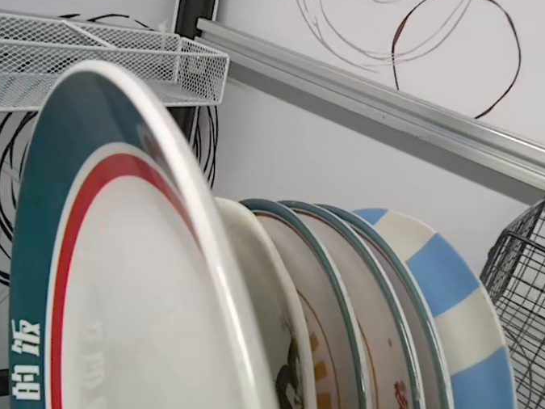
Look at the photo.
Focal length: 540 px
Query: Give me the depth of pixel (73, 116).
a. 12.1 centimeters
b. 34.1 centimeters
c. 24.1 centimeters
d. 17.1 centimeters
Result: d. 17.1 centimeters
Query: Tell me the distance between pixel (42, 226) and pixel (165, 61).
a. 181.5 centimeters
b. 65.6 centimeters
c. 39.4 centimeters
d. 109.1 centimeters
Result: c. 39.4 centimeters
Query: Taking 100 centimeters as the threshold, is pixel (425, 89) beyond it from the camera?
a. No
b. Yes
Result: a. No
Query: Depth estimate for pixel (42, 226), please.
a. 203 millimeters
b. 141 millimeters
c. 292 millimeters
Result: a. 203 millimeters
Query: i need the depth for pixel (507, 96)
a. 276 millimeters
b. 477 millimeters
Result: b. 477 millimeters
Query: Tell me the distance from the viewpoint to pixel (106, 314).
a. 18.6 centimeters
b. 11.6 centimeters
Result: a. 18.6 centimeters
